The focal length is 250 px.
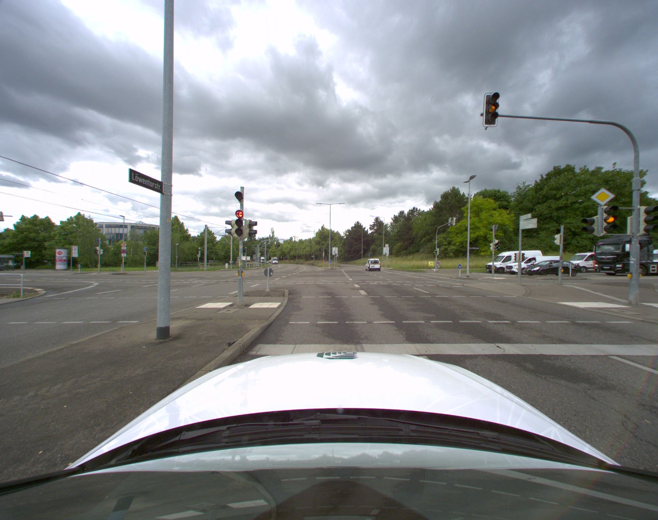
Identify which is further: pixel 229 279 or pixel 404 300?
pixel 229 279

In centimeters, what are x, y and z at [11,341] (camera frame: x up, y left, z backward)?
(-160, 627, -480)

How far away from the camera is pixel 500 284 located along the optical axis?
1420 cm

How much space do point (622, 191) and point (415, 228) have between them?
33896 millimetres

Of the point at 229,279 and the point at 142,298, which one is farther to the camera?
the point at 229,279

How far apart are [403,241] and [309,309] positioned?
6826 cm

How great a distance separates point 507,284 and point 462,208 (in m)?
39.3

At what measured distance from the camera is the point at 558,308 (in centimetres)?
740

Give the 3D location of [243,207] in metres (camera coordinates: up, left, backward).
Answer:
(1.69, 3.01, -8.24)

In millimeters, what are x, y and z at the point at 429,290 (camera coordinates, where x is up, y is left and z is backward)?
(-1533, -4730, -12116)

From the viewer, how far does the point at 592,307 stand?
742 centimetres

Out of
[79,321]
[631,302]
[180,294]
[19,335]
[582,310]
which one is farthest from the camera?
[180,294]

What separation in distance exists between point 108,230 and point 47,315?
83356mm

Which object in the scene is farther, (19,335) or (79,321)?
(79,321)

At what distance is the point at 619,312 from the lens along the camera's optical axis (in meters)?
6.66

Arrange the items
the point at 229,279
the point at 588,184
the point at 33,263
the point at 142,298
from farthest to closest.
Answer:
1. the point at 33,263
2. the point at 588,184
3. the point at 229,279
4. the point at 142,298

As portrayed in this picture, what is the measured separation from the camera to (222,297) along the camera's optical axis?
32.7 feet

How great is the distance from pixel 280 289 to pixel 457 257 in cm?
4572

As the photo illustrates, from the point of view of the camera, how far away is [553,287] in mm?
12516

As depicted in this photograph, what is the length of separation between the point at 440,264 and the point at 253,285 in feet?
101

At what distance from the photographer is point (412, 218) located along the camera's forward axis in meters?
71.2

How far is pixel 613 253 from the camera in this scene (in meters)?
21.9

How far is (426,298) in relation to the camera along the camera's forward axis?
9537 mm
